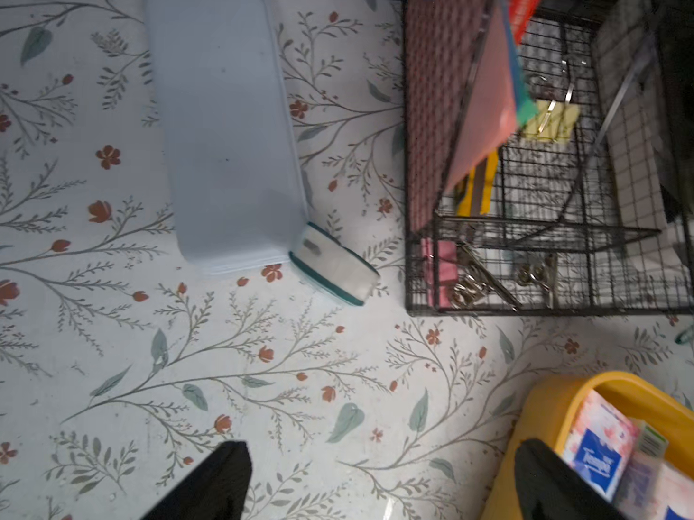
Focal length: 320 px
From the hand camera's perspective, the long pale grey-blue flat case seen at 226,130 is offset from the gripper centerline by 72 millimeters up.
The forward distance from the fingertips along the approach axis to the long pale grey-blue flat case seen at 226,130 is 187 millimeters.
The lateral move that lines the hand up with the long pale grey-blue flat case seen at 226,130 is 107 millimeters to the left.
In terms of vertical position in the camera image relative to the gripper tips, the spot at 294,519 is further down.
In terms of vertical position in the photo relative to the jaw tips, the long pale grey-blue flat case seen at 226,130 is further up.
